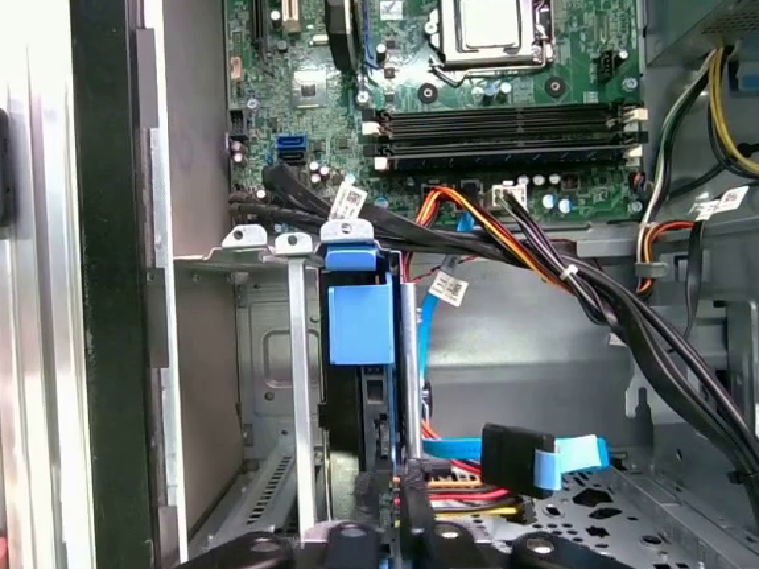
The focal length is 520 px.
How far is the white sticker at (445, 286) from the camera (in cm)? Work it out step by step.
True size ≈ 1.8 cm
Endpoints: (433, 281), (464, 295)
Apparent size = √((464 - 433)² + (295 - 281)²) = 34 px
Distance from the camera = focal length × true size / apparent size = 520 × 1.8 / 34 = 27.5 cm
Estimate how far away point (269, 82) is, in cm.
31.3
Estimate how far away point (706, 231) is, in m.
0.242
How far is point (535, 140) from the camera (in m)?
0.303
